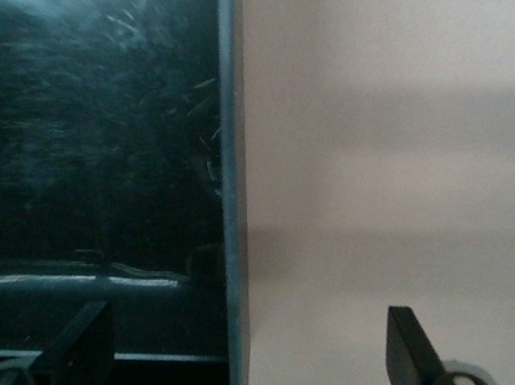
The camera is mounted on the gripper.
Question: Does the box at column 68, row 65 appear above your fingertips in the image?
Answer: Yes.

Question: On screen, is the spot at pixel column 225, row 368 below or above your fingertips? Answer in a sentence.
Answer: The spot at pixel column 225, row 368 appears below the fingertips in the picture.

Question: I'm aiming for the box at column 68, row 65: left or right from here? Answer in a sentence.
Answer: I'm going with left.

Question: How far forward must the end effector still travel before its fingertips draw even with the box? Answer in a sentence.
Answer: I'd say 7.1 cm.

